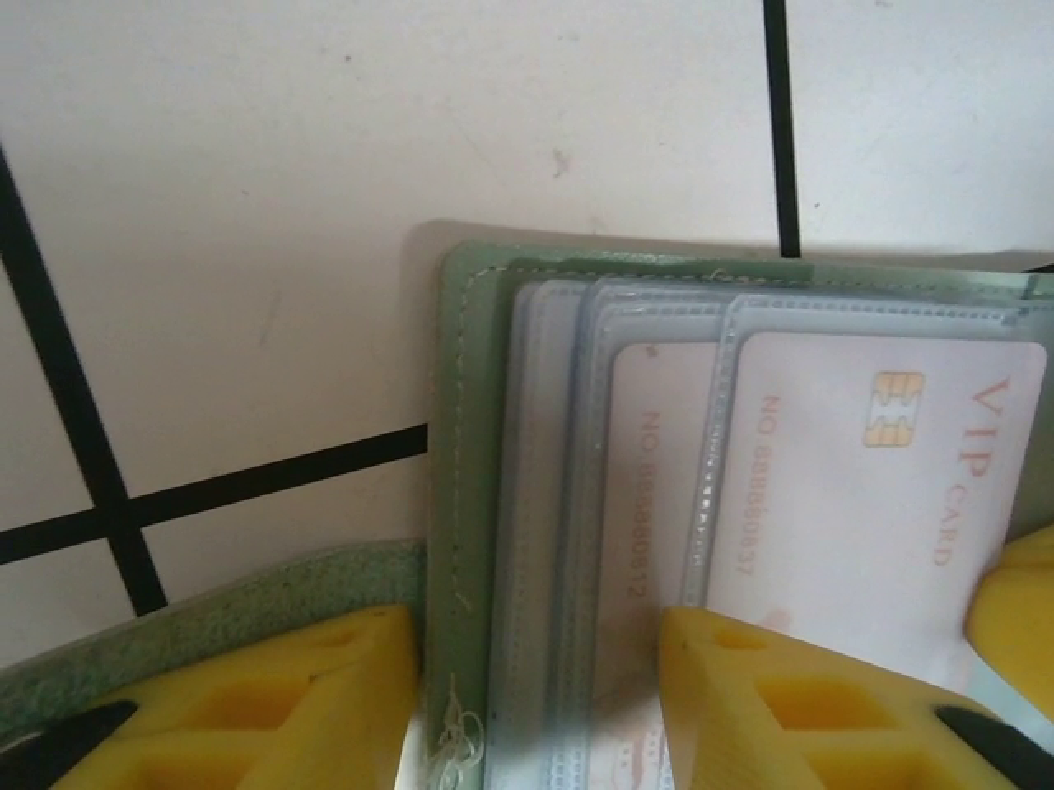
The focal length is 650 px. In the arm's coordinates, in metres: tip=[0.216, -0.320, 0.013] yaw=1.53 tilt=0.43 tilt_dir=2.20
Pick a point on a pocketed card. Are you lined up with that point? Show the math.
Pocketed card: pixel (636, 560)
Spot straight below the gripper: (533, 635)
Offset right in the picture: about 0.013 m
Offset up in the picture: about 0.013 m
Picture right, in the arm's axes = (cos(yaw), sin(yaw)) = (cos(1.53), sin(1.53)) = (0.041, 0.999)
Picture up, in the arm's axes = (-sin(yaw), cos(yaw)) = (-0.999, 0.041)
Move = offset right * picture right + offset up * picture up = 0.013 * (0.041, 0.999) + 0.013 * (-0.999, 0.041) = (-0.012, 0.014) m
Target = tip + move = (0.216, -0.320) + (-0.012, 0.014) = (0.204, -0.306) m
Distance to move = sqrt((-0.012)^2 + 0.014^2) = 0.018 m
Lined up (within 0.02 m)? 0.018 < 0.02, so yes
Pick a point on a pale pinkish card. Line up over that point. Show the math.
Pale pinkish card: pixel (873, 476)
Spot straight below the gripper: (533, 635)
Offset right in the picture: about 0.051 m
Offset up in the picture: about 0.021 m
Picture right, in the arm's axes = (cos(yaw), sin(yaw)) = (cos(1.53), sin(1.53)) = (0.041, 0.999)
Picture up, in the arm's axes = (-sin(yaw), cos(yaw)) = (-0.999, 0.041)
Move = offset right * picture right + offset up * picture up = 0.051 * (0.041, 0.999) + 0.021 * (-0.999, 0.041) = (-0.019, 0.052) m
Target = tip + move = (0.216, -0.320) + (-0.019, 0.052) = (0.197, -0.268) m
Distance to move = sqrt((-0.019)^2 + 0.052^2) = 0.055 m
Lined up to begin with (within 0.02 m)? 0.055 >= 0.02, so no
